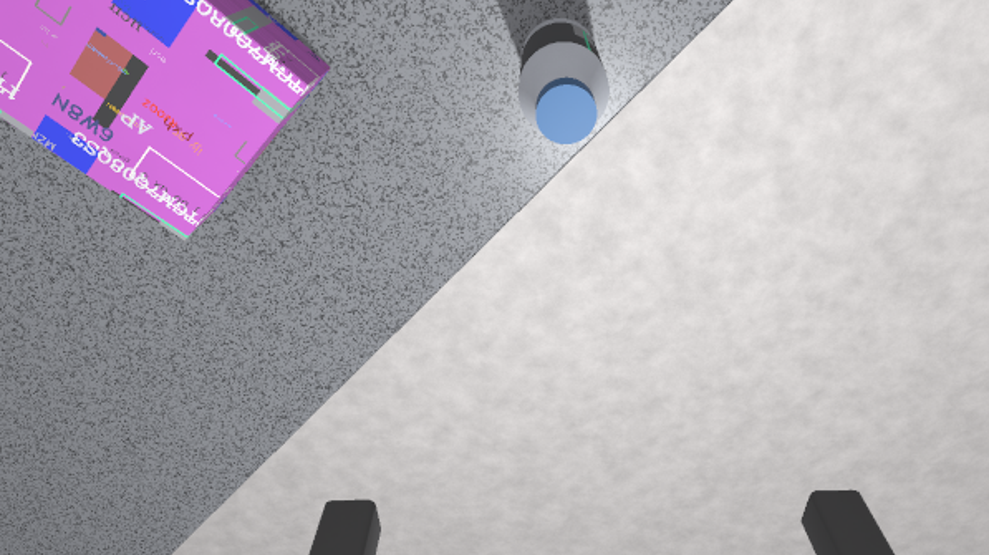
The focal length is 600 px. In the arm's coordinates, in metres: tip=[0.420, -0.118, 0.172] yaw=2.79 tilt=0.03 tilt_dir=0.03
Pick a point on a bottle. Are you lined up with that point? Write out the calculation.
Bottle: pixel (562, 82)
Going straight down, the gripper lands at: (557, 105)
Error right in the image ≈ 0.003 m
Error up in the image ≈ 0.010 m
Image right, in the arm's axes = (cos(yaw), sin(yaw)) = (cos(2.79), sin(2.79)) = (-0.939, 0.344)
Image up, in the arm's axes = (-sin(yaw), cos(yaw)) = (-0.344, -0.939)
Move = error right × image right + error up × image up = 0.003 × (-0.939, 0.344) + 0.010 × (-0.344, -0.939) = (-0.006, -0.008) m
Target = tip + move = (0.420, -0.118) + (-0.006, -0.008) = (0.414, -0.126) m
Distance to move = √((-0.006)² + (-0.008)²) = 0.010 m
Lined up (within 0.02 m)? 0.010 < 0.02, so yes
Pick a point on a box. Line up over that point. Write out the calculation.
Box: pixel (133, 43)
Going straight down, the gripper lands at: (557, 105)
Error right in the image ≈ -0.245 m
Error up in the image ≈ 0.017 m
Image right, in the arm's axes = (cos(yaw), sin(yaw)) = (cos(2.79), sin(2.79)) = (-0.939, 0.344)
Image up, in the arm's axes = (-sin(yaw), cos(yaw)) = (-0.344, -0.939)
Move = error right × image right + error up × image up = -0.245 × (-0.939, 0.344) + 0.017 × (-0.344, -0.939) = (0.224, -0.100) m
Target = tip + move = (0.420, -0.118) + (0.224, -0.100) = (0.644, -0.218) m
Distance to move = √(0.224² + (-0.100)²) = 0.245 m
Lined up before the move (within 0.02 m)? 0.245 ≥ 0.02, so no
